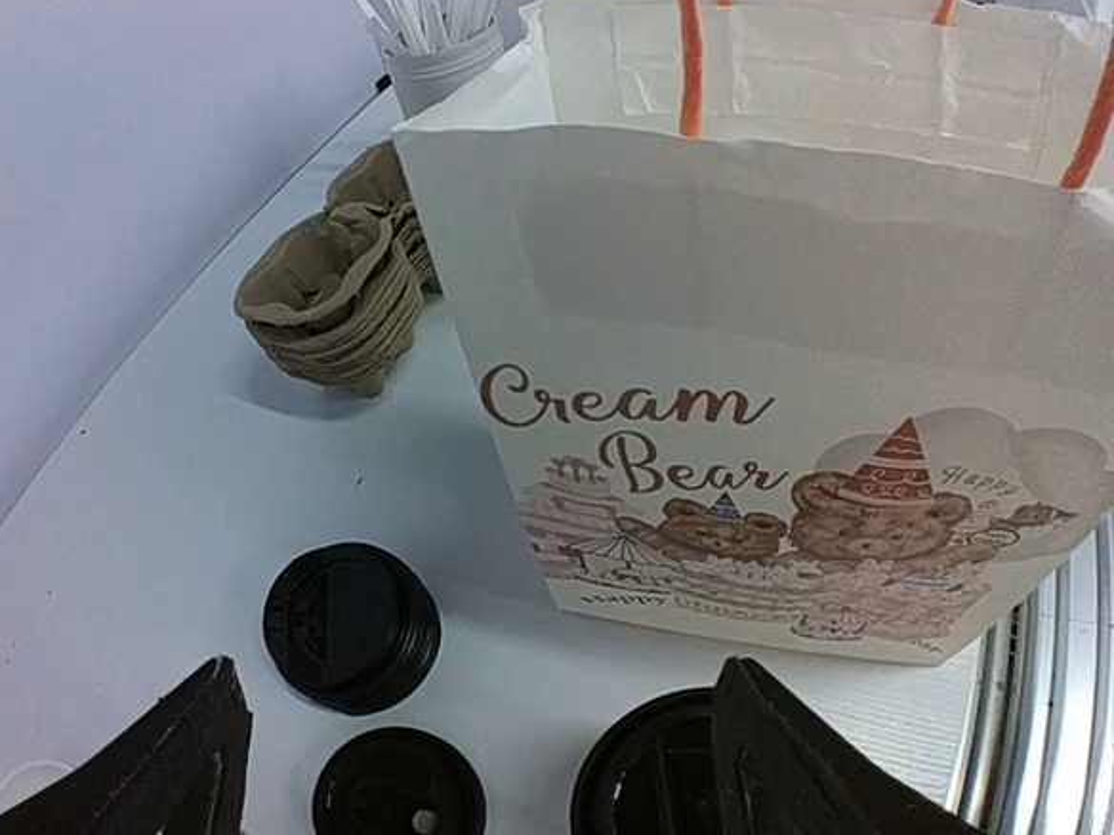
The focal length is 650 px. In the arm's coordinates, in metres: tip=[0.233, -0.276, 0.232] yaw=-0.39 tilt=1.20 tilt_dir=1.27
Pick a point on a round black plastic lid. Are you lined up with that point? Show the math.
Round black plastic lid: pixel (645, 782)
Going straight down, the gripper lands at: (576, 783)
Error right in the picture ≈ 0.023 m
Error up in the picture ≈ -0.003 m
Picture right, in the arm's axes = (cos(yaw), sin(yaw)) = (cos(-0.39), sin(-0.39)) = (0.925, -0.380)
Picture up, in the arm's axes = (-sin(yaw), cos(yaw)) = (0.380, 0.925)
Move = error right × picture right + error up × picture up = 0.023 × (0.925, -0.380) + (-0.003) × (0.380, 0.925) = (0.020, -0.012) m
Goal = tip + move = (0.233, -0.276) + (0.020, -0.012) = (0.253, -0.288) m
Length of the move = √(0.020² + (-0.012)²) = 0.023 m
Lined up (within 0.02 m)? 0.023 ≥ 0.02, so no
